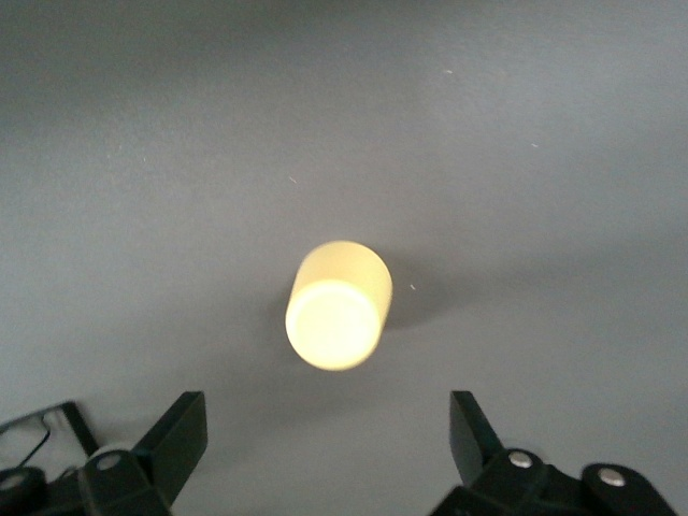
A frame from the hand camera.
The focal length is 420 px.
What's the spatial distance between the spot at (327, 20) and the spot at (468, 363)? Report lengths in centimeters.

~27.9 cm

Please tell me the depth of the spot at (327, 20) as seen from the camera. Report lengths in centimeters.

~28.8 cm

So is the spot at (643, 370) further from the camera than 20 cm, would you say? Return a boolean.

True

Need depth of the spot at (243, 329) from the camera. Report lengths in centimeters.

~33.9 cm

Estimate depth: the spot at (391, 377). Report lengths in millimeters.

~342 mm

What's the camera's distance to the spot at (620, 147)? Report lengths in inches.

~11.7 in

